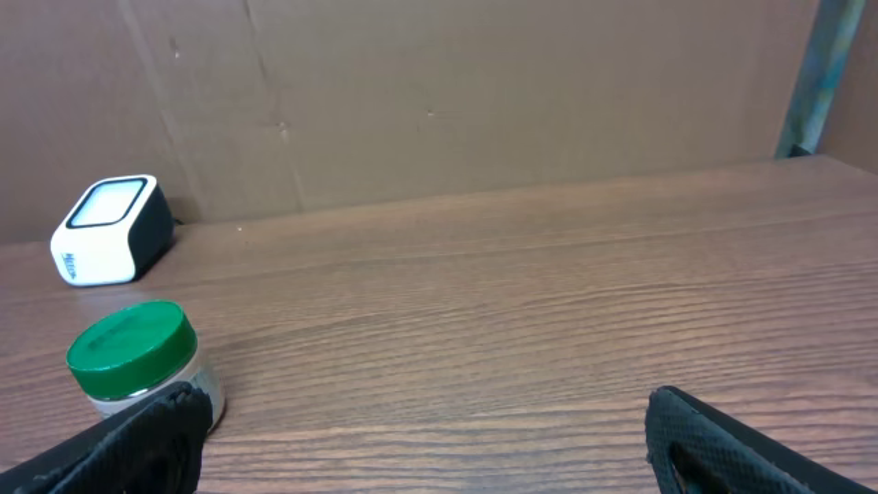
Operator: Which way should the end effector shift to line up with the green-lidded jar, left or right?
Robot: Left
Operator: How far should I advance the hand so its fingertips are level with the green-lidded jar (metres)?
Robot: 0.135 m
